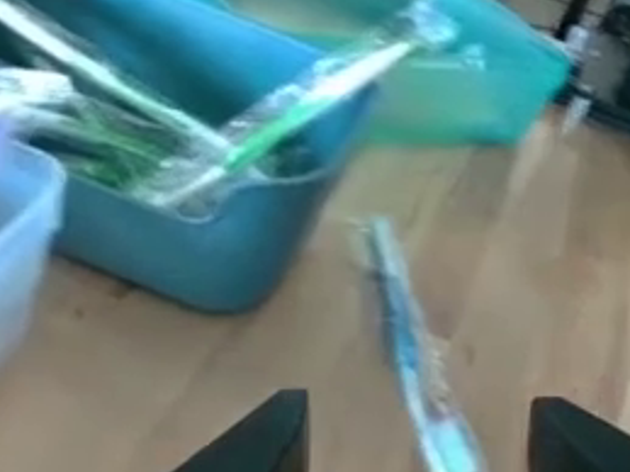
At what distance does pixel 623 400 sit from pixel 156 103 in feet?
0.853

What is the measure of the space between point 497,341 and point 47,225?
21.5cm

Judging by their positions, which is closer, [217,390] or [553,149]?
[217,390]

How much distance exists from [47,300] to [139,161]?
0.081 metres

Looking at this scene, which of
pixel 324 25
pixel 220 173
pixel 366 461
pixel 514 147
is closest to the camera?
pixel 366 461

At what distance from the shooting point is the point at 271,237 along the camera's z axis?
1.038ft

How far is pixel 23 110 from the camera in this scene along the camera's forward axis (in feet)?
0.930

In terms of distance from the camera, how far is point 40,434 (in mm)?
267

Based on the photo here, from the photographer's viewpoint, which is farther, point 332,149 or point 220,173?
point 332,149

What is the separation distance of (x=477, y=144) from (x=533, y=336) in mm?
209

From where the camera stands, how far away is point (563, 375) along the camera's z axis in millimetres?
370

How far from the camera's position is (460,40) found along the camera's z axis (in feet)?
2.124

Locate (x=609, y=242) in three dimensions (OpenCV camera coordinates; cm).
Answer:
(18.8, 0.4, 49.5)

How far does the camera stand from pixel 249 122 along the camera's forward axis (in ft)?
1.222

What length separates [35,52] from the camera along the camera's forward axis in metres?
0.367

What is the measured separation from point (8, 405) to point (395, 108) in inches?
12.78

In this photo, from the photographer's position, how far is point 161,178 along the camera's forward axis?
0.361 meters

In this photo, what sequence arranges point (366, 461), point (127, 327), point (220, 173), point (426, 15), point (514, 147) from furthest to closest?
point (514, 147) → point (426, 15) → point (220, 173) → point (127, 327) → point (366, 461)

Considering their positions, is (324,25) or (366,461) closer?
(366,461)

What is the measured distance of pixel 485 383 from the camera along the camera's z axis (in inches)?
13.79

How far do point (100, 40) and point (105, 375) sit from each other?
207 millimetres

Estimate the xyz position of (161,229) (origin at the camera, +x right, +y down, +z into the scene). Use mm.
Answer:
(-59, -2, 310)

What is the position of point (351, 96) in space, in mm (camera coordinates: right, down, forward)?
(18, -67, 386)
